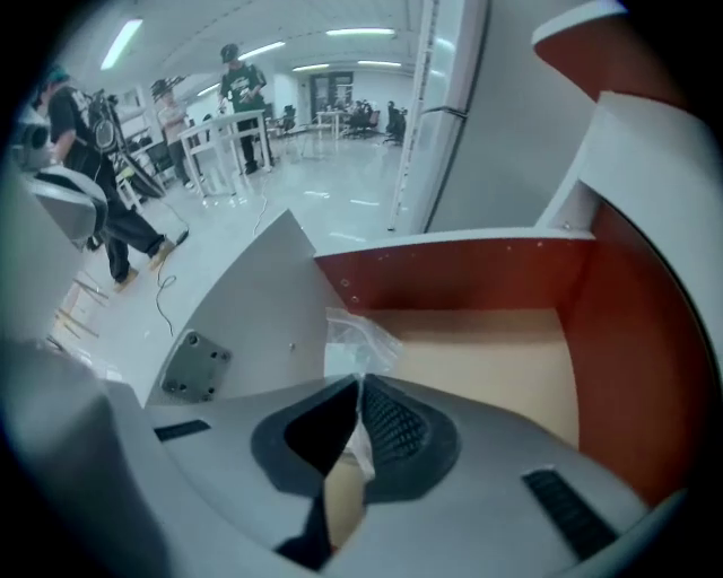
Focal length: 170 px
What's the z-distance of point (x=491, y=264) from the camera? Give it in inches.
4.7 inches
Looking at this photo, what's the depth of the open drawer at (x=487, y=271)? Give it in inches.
4.9 inches
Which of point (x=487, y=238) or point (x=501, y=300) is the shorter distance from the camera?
point (x=487, y=238)
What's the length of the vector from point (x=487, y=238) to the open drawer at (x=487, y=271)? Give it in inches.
1.3 inches
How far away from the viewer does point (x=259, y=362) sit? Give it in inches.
4.3 inches
